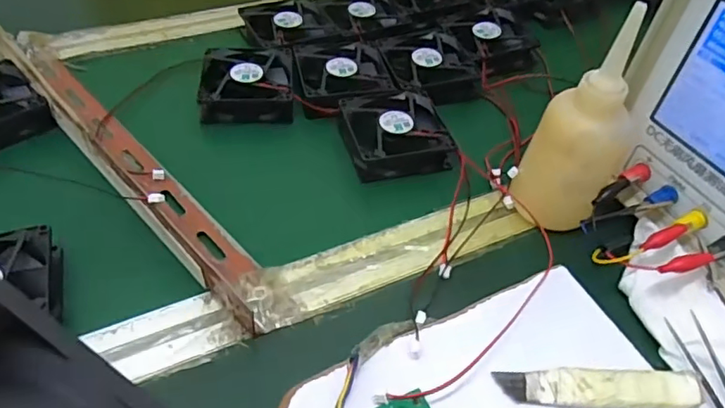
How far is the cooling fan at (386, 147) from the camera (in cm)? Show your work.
Edge pixels: (343, 143), (446, 128)
Actual span ≈ 8.7 cm
Apparent span = √((446 - 343)² + (143 - 128)²) = 104 px
Focal length ≈ 560 px
Depth = focal length × actual span / apparent span = 560 × 8.7 / 104 = 46.8 cm
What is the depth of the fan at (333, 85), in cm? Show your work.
Edge pixels: (298, 75), (391, 75)
Actual span ≈ 8.6 cm
Apparent span = 391 - 298 = 93 px
Depth = focal length × actual span / apparent span = 560 × 8.6 / 93 = 51.8 cm
